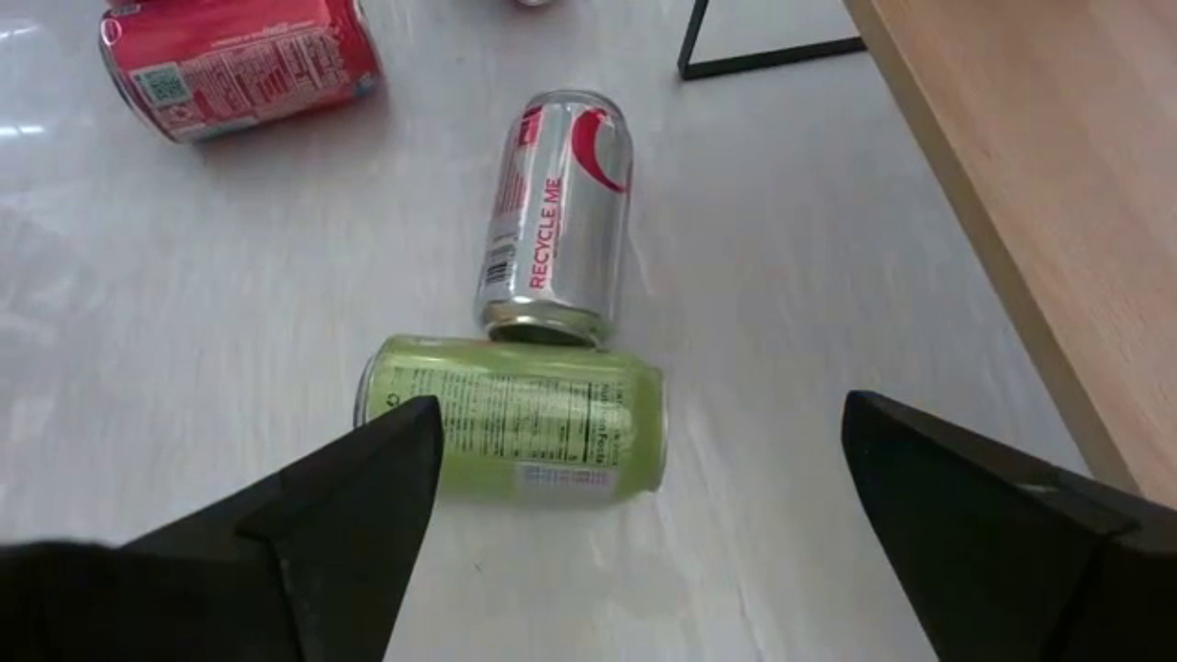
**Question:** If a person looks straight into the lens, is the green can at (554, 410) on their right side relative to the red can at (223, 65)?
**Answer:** no

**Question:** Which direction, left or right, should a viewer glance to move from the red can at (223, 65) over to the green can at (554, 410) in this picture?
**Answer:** right

